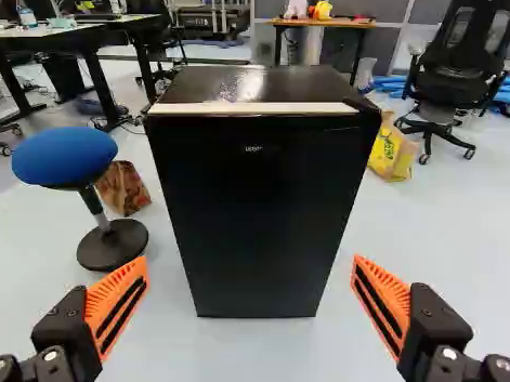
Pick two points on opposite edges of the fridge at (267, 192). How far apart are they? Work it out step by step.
Real span ≈ 44.8 cm
Edge pixels: (162, 192), (357, 192)
Apparent span = 357 - 162 = 195 px
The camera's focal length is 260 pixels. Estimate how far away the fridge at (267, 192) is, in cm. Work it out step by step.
Distance = focal length * real span / apparent span = 260 * 44.8 / 195 = 59.7 cm
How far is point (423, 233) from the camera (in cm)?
132.9
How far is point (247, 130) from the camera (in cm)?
50.0
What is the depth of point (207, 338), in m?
0.937
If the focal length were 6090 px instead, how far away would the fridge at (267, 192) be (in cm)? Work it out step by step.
Distance = focal length * real span / apparent span = 6090 * 44.8 / 195 = 1399.1 cm
